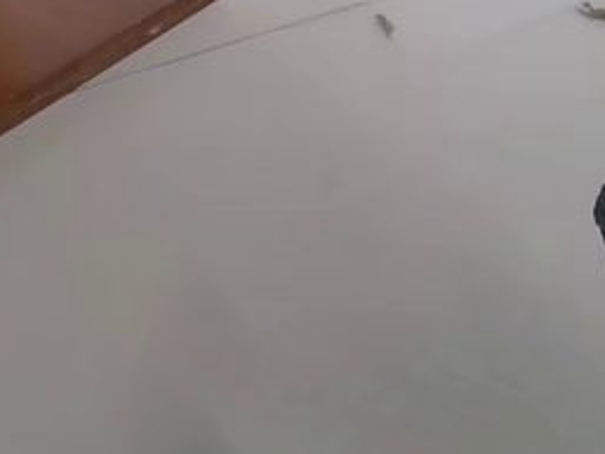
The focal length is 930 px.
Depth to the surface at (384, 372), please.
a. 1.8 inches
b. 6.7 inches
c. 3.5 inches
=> b. 6.7 inches
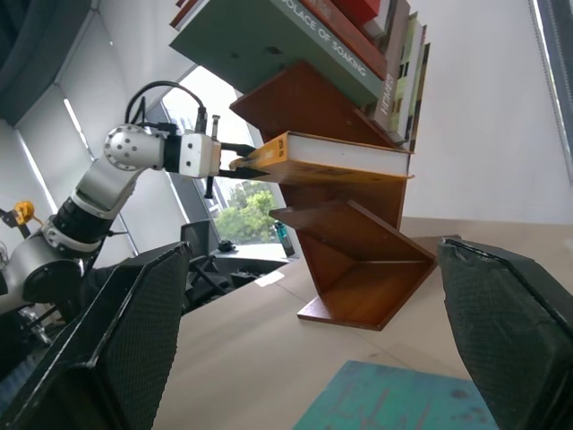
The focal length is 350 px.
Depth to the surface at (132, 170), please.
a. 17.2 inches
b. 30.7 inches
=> a. 17.2 inches
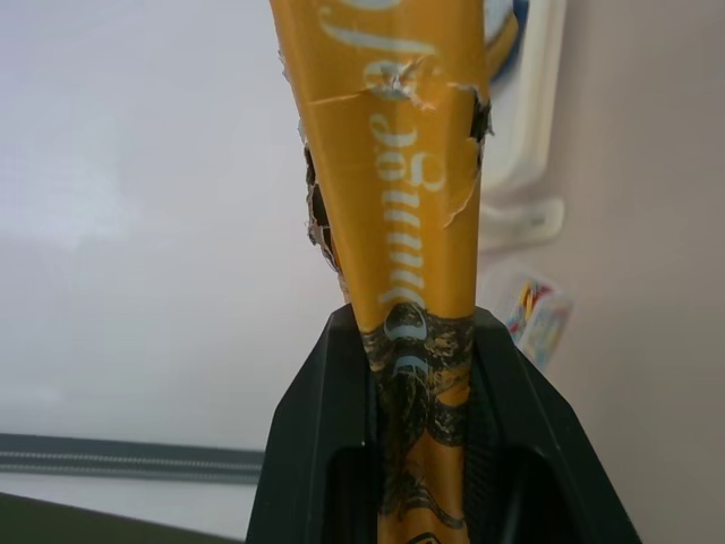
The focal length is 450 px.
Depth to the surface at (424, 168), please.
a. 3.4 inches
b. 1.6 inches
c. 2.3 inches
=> c. 2.3 inches
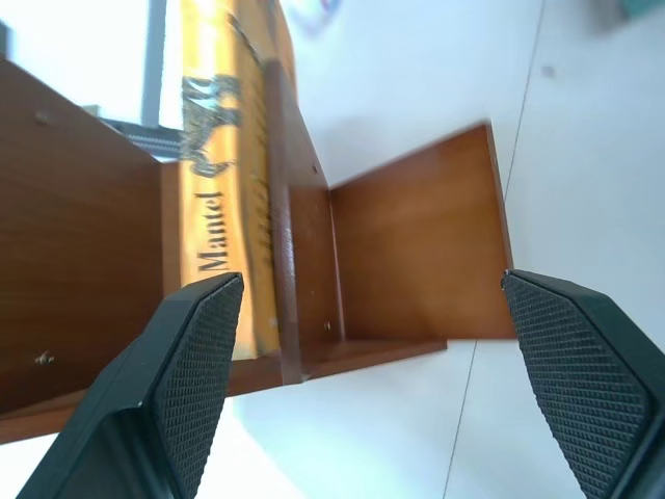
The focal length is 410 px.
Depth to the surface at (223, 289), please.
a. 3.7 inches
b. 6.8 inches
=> a. 3.7 inches
